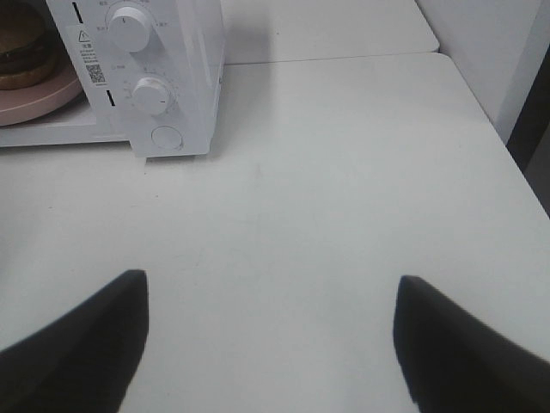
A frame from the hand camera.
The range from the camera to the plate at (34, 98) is 52.6cm.
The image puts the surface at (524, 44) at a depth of 47.7cm.
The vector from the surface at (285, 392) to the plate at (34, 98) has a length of 44.5cm.
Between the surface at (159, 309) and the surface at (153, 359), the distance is 4.6cm.
